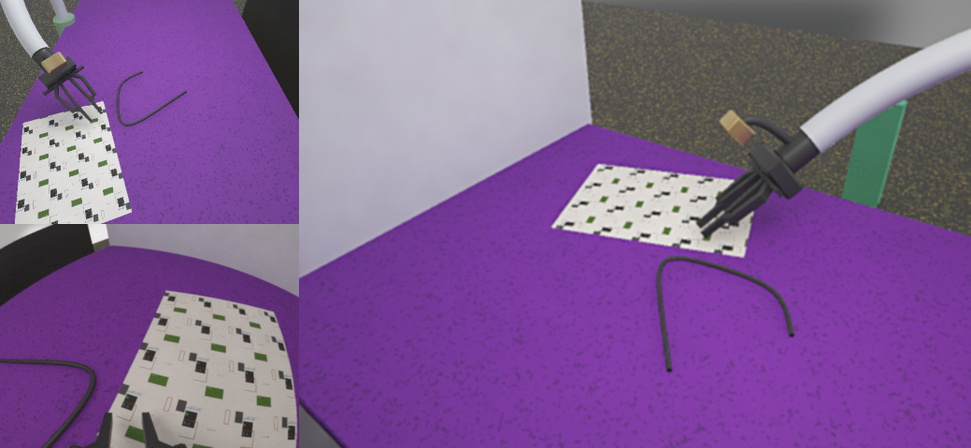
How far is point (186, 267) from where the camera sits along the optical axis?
0.368 metres

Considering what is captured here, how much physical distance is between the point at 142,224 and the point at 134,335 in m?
0.417

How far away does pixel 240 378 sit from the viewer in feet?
0.533

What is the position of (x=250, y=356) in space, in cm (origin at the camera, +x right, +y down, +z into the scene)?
(13.0, 2.6, 18.1)

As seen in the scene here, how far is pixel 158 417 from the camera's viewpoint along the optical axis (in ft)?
0.464

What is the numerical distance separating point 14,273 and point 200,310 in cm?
63.6

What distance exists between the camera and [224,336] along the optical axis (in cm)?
20.8

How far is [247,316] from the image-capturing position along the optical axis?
0.234 metres

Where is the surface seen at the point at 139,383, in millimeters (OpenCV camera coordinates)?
(-10, 50, 168)

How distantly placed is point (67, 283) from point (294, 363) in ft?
1.589

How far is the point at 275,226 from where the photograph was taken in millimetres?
227

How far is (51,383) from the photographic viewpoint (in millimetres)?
168

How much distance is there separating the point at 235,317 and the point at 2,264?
0.706m

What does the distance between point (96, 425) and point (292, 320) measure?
351 mm

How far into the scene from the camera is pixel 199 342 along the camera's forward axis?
204 mm

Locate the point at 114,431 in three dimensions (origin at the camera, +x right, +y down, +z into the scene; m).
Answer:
(-0.031, 0.089, 0.132)

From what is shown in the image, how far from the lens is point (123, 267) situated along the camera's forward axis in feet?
1.265
